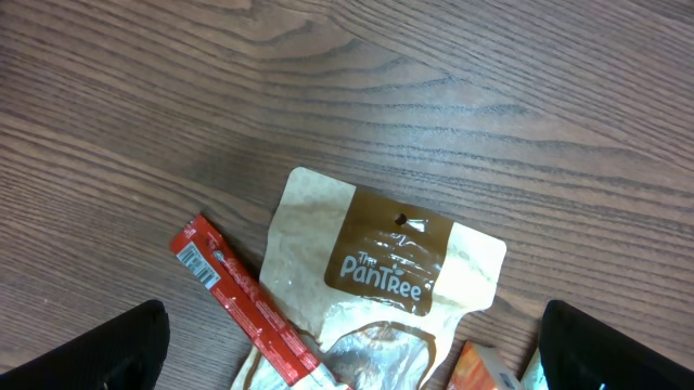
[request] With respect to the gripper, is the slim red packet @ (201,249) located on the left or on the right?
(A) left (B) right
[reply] (A) left
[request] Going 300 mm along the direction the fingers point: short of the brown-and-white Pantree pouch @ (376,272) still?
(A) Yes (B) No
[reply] (B) No
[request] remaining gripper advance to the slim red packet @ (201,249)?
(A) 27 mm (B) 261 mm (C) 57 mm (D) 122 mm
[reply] (D) 122 mm
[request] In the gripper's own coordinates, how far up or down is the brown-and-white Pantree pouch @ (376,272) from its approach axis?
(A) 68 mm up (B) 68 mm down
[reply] (B) 68 mm down
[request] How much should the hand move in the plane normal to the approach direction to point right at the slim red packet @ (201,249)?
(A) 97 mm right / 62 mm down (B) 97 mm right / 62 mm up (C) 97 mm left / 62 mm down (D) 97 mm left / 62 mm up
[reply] (C) 97 mm left / 62 mm down
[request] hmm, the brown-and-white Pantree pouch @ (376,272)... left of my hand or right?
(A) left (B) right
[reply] (B) right
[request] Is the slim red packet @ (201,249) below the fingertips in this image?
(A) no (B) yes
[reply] (A) no
